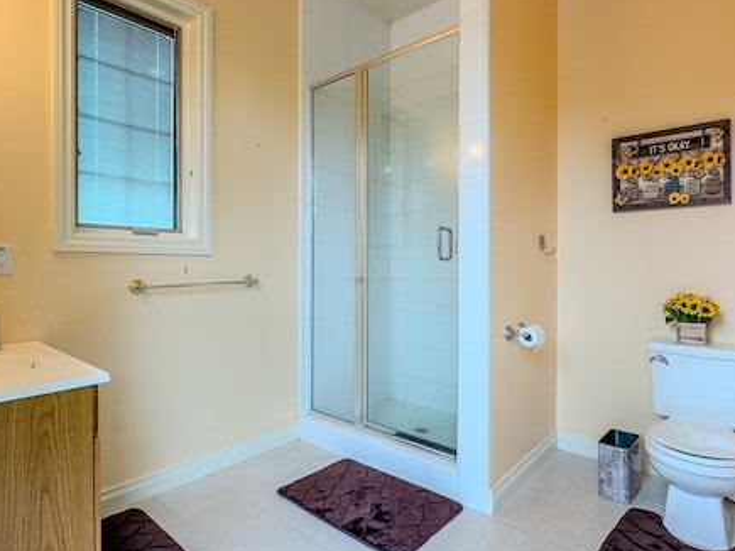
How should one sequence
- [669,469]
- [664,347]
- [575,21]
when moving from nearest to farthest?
[669,469], [664,347], [575,21]

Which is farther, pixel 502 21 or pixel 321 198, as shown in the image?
pixel 321 198

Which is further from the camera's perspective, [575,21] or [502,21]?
[575,21]

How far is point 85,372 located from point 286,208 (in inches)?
59.6

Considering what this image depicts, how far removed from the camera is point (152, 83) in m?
2.13

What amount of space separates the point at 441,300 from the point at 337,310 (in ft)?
2.16

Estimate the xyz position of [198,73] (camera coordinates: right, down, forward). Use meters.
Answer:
(-0.83, -0.99, 2.18)

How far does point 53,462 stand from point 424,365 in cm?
196

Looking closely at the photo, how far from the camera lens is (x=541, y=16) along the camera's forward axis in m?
2.37

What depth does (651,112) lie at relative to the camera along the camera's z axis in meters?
2.29

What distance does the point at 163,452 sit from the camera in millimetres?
2130

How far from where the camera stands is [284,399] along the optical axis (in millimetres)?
2674

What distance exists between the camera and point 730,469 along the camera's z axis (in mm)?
1626

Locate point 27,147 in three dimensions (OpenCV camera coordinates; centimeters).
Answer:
(-130, -49, 170)

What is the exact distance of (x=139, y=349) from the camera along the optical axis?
6.68 feet

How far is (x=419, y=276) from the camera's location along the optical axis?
274cm

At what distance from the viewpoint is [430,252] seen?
2.63m

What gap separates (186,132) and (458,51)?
54.4 inches

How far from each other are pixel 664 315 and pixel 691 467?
2.73ft

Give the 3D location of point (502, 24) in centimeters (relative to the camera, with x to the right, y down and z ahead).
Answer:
(61, -113, 199)

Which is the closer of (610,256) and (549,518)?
(549,518)

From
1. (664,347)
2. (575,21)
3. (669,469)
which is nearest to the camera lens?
(669,469)

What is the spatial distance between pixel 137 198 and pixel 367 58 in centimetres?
191
